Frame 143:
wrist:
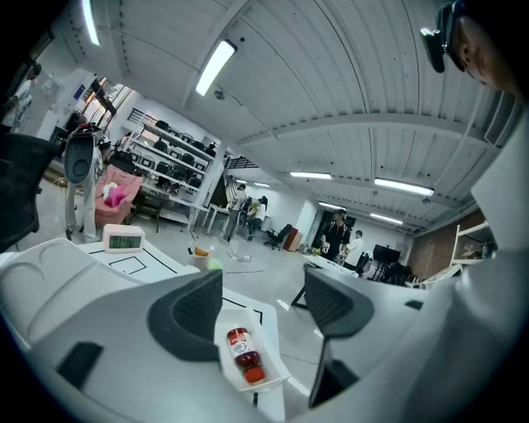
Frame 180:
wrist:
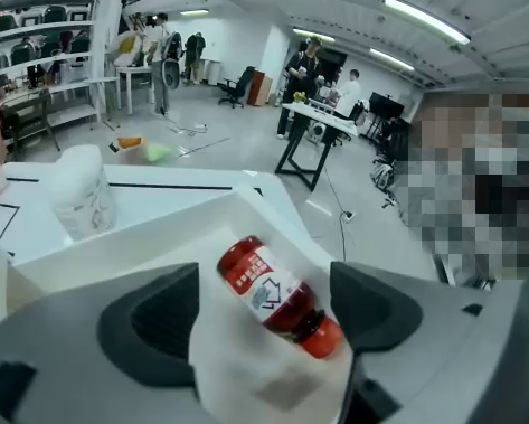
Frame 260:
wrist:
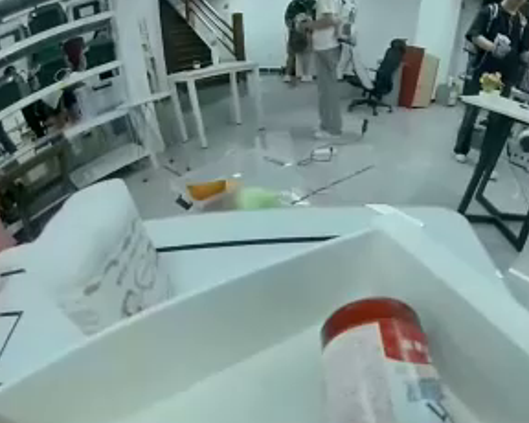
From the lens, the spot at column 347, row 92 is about 4.4 m away.
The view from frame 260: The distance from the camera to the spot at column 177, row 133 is 3.5 m.
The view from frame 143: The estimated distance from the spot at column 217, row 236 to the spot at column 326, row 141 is 3.4 m.
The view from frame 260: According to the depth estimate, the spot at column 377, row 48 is 4.1 m from the camera.
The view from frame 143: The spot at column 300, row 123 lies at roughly 2.0 m from the camera.
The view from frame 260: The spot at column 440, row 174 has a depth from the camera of 2.1 m.
